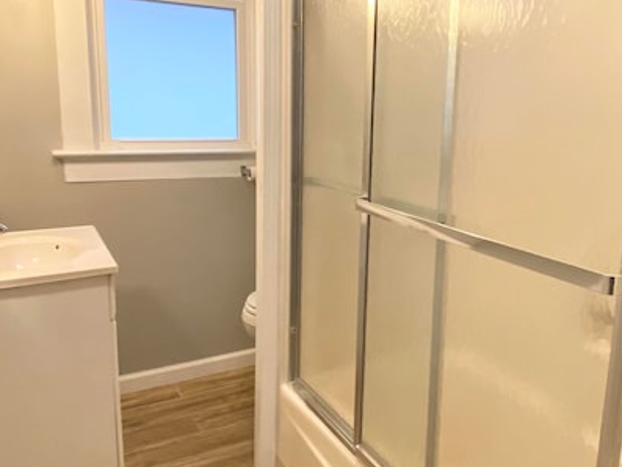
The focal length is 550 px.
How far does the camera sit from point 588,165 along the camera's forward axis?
1.11 metres

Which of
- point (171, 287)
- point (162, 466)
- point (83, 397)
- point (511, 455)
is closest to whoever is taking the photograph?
point (511, 455)

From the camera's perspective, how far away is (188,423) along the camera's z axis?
2.41 metres

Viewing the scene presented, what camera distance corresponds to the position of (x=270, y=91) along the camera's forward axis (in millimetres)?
1767

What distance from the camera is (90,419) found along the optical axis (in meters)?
1.73

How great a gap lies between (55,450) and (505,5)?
5.71 feet

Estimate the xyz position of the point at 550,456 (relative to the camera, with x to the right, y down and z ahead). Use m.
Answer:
(0.55, 0.51, 1.24)

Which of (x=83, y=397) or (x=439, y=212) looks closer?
(x=439, y=212)

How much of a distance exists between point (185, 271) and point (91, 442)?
99cm

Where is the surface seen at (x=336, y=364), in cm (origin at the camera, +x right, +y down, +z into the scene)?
(9, 45, 191)

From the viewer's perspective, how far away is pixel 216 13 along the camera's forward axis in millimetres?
2478

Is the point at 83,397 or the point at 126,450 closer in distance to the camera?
the point at 83,397

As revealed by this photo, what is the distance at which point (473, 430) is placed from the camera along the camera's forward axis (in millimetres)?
1499

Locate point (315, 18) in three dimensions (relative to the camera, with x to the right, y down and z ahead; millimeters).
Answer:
(17, -698, 1744)

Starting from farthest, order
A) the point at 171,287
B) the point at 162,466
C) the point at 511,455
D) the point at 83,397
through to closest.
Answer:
the point at 171,287, the point at 162,466, the point at 83,397, the point at 511,455

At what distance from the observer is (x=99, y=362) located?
67.1 inches

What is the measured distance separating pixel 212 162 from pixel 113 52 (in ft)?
2.00

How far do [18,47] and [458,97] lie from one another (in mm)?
1687

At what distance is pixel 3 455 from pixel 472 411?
4.31ft

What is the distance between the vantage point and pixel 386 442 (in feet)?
5.29

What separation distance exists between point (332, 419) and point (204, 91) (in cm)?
157

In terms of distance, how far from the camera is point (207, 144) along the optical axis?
2566 millimetres

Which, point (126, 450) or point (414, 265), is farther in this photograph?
point (126, 450)
